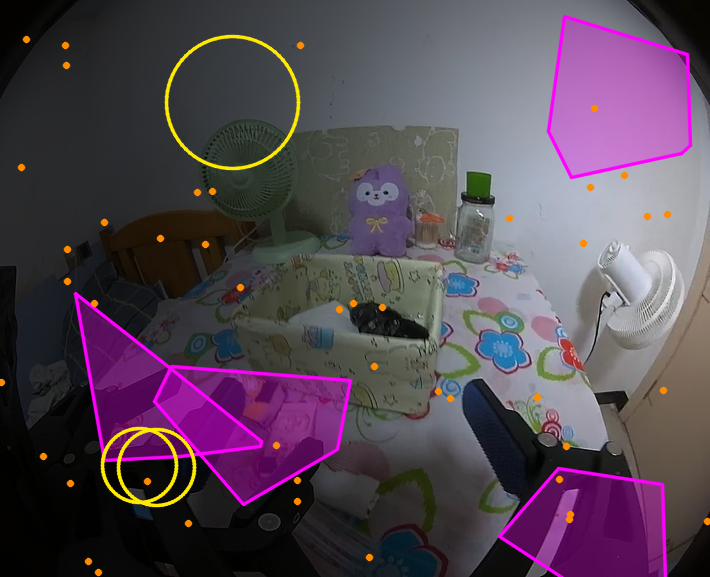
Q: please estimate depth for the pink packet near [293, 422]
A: Seen from the camera, the pink packet near [293, 422] lies at a depth of 24.7 cm.
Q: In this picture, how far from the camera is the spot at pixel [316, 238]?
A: The estimated depth of the spot at pixel [316, 238] from the camera is 65.8 cm.
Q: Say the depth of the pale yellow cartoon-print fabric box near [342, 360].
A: The pale yellow cartoon-print fabric box near [342, 360] has a depth from the camera of 23.3 cm.
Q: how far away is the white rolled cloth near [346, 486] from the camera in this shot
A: The z-distance from the camera to the white rolled cloth near [346, 486] is 18.4 cm.
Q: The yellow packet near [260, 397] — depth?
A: Measured from the camera, the yellow packet near [260, 397] is 25.9 cm away.
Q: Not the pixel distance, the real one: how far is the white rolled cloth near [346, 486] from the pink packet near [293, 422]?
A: The distance from the white rolled cloth near [346, 486] to the pink packet near [293, 422] is 8.8 cm.
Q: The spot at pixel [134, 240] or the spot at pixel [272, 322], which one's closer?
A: Between the spot at pixel [272, 322] and the spot at pixel [134, 240], the one closer to the camera is the spot at pixel [272, 322].
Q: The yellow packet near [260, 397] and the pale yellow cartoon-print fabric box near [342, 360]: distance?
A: As the crow flies, the yellow packet near [260, 397] to the pale yellow cartoon-print fabric box near [342, 360] is 10.2 cm.
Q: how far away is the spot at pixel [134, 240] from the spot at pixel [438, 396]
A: In the real scene, the spot at pixel [438, 396] and the spot at pixel [134, 240] are separated by 124.1 cm, point to point.
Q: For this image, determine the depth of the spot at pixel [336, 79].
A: Relative to the camera, the spot at pixel [336, 79] sits at a depth of 49.1 cm.
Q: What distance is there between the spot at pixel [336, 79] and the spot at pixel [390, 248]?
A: The estimated distance from the spot at pixel [390, 248] to the spot at pixel [336, 79] is 44.3 cm.
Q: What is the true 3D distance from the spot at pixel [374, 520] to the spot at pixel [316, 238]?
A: Straight-line distance, the spot at pixel [374, 520] to the spot at pixel [316, 238]: 60.3 cm.
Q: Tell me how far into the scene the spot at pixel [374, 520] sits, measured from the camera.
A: The z-distance from the camera to the spot at pixel [374, 520] is 17.0 cm.
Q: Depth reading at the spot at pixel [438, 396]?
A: The spot at pixel [438, 396] lies at roughly 27.4 cm from the camera.
